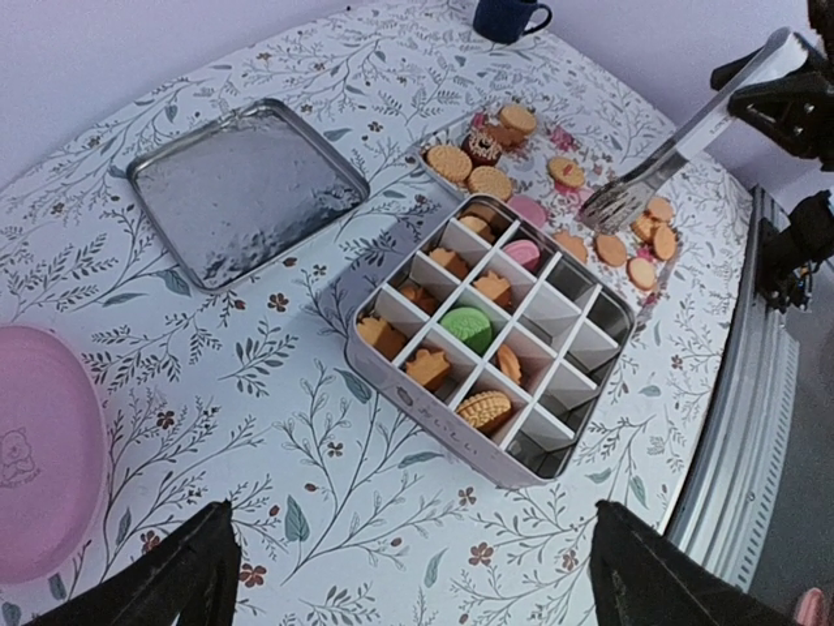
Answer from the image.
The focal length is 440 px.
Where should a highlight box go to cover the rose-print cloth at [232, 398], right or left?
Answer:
Left.
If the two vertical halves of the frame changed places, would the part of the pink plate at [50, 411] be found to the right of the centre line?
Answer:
Yes.
